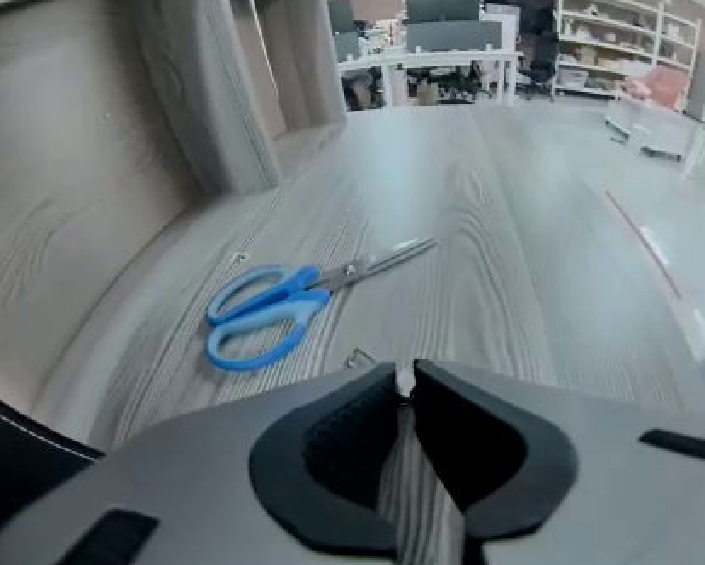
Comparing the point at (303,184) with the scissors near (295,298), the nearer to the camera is the scissors near (295,298).
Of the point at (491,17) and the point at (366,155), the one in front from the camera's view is the point at (366,155).
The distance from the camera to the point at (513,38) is 1253mm.
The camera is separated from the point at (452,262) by 153mm.
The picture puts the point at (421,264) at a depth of 158mm.
